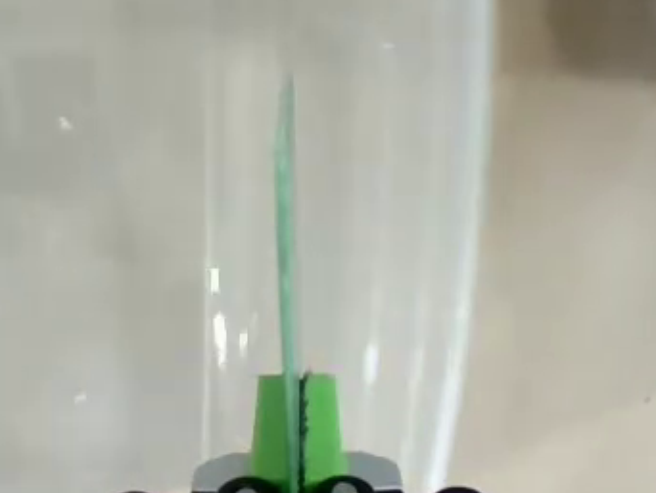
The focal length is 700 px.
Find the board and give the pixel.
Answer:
(288, 256)

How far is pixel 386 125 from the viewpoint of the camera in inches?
12.25

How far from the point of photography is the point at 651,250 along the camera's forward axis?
1.538 feet

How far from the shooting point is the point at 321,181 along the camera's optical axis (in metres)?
0.301

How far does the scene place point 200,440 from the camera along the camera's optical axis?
30.6 cm

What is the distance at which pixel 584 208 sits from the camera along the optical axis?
1.338 ft

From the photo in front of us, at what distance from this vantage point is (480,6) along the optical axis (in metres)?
0.197

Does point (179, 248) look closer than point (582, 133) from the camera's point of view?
Yes

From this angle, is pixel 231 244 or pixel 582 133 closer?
pixel 231 244

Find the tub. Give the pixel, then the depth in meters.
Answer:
[70, 119], 0.236 meters

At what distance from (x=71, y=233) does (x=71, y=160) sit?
0.091 feet

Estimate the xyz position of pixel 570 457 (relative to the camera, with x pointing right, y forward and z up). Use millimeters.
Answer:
(184, 490, -161)

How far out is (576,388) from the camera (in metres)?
0.463

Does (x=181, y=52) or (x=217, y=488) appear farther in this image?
(x=181, y=52)

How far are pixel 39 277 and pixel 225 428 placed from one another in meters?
0.115

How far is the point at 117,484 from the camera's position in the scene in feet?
0.950

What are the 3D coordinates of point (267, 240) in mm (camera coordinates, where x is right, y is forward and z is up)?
(-25, 291, 2)

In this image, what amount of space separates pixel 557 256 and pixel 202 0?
263 millimetres

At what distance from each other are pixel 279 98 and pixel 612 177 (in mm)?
247
